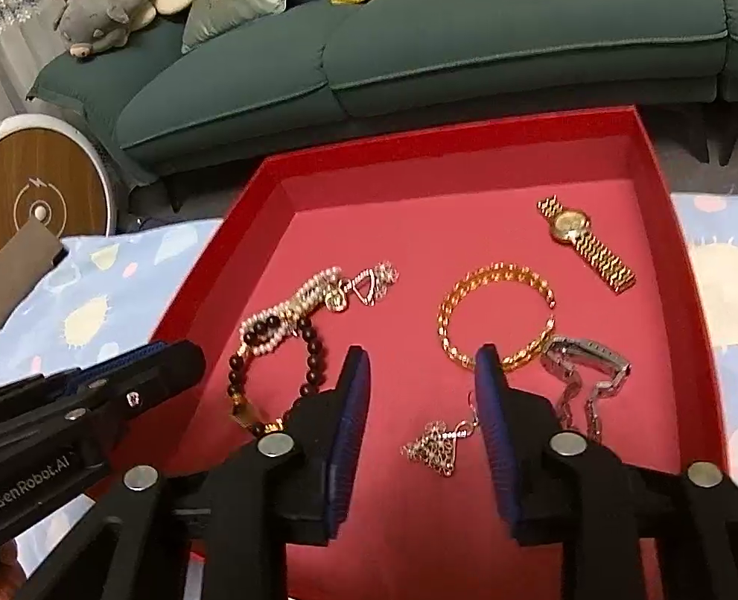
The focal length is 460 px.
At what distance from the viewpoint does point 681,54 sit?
0.501 metres

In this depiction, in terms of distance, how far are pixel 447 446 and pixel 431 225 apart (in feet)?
0.460

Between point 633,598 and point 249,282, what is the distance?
270mm

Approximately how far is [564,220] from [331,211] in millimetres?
160

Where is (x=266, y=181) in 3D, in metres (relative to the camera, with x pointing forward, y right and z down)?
(0.298, -0.071, -0.078)

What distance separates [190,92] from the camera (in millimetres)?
922

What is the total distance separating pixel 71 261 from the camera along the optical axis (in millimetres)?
444

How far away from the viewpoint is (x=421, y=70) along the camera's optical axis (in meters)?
0.677

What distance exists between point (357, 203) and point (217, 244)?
0.332 feet

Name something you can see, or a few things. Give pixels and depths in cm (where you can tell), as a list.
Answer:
- crystal earring (439,448): 17.9 cm
- gold bangle (494,314)
- red tray (657,231): 17.8 cm

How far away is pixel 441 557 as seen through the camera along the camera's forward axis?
150 millimetres

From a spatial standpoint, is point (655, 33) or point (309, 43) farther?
point (309, 43)

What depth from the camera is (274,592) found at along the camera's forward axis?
54 mm

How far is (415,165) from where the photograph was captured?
27.1cm

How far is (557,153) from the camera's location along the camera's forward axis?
0.236 m

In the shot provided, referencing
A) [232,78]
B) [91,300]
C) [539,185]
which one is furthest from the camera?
[232,78]

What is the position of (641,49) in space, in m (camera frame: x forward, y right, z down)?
(0.518, 0.403, -0.365)

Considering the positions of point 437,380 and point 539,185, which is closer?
point 437,380
